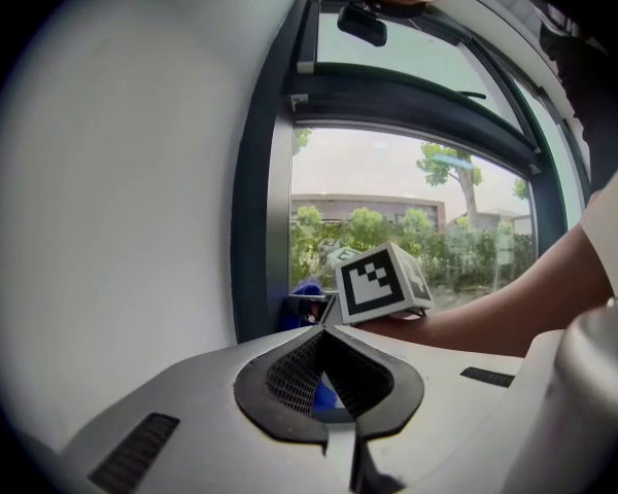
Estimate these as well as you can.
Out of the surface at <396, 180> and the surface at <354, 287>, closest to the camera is the surface at <354, 287>.
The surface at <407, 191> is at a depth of 33.9 centimetres.
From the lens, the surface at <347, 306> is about 14.3 centimetres away.
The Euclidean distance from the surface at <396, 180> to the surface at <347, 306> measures 35.0 centimetres.
